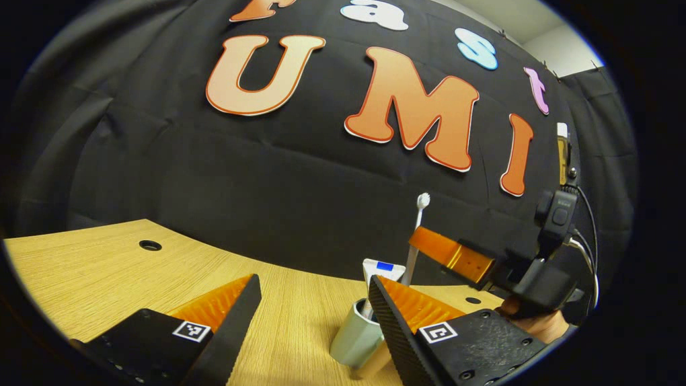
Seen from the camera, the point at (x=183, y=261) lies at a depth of 35.5 cm.
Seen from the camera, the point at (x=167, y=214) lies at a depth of 47.0 cm.
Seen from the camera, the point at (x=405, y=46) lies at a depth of 51.3 cm.
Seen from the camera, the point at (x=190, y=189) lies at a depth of 47.8 cm.
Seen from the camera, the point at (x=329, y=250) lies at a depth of 54.6 cm.
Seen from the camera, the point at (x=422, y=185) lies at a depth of 54.9 cm.
